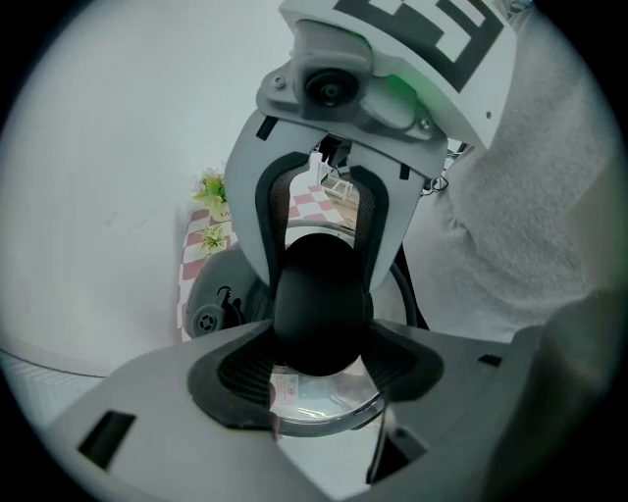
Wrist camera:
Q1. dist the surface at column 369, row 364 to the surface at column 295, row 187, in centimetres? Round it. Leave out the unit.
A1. 69

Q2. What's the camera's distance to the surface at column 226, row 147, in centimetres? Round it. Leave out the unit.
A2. 53

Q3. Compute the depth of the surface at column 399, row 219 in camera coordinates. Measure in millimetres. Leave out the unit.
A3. 94

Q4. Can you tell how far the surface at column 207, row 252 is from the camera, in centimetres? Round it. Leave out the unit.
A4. 39

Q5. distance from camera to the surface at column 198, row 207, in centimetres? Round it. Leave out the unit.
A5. 53

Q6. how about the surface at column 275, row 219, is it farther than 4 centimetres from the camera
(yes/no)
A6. Yes

